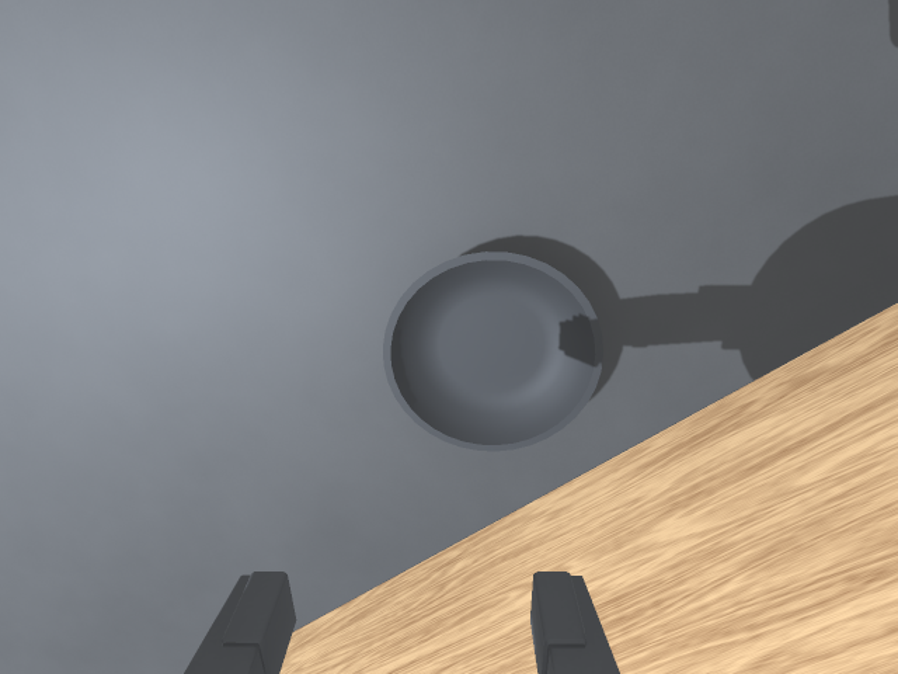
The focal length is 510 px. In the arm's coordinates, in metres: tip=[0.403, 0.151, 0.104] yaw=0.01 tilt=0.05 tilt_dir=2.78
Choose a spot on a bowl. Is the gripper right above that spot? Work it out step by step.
Bowl: pixel (493, 351)
Going straight down, the gripper lands at: (447, 358)
Offset right in the image ~ 0.019 m
Offset up in the image ~ 0.003 m
Image right, in the arm's axes = (cos(yaw), sin(yaw)) = (cos(0.01), sin(0.01)) = (1.000, 0.010)
Image up, in the arm's axes = (-sin(yaw), cos(yaw)) = (-0.010, 1.000)
Move = offset right * image right + offset up * image up = 0.019 * (1.000, 0.010) + 0.003 * (-0.010, 1.000) = (0.019, 0.003) m
Goal = tip + move = (0.403, 0.151) + (0.019, 0.003) = (0.422, 0.154) m
Distance to move = sqrt(0.019**2 + 0.003**2) = 0.019 m
Lined up (within 0.02 m)? 0.019 < 0.02, so yes
